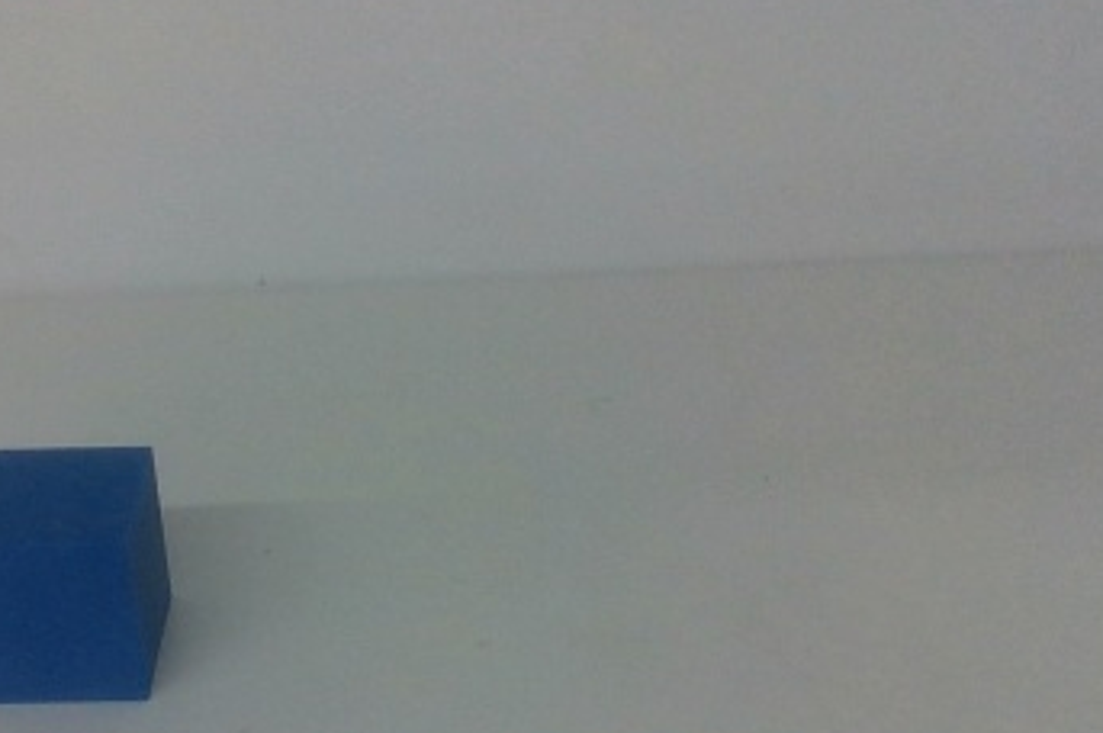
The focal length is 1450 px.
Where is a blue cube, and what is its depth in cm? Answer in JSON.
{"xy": [46, 538], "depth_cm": 36.4}
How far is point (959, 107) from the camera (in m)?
0.592
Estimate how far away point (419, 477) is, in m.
0.491
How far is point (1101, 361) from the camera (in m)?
0.541
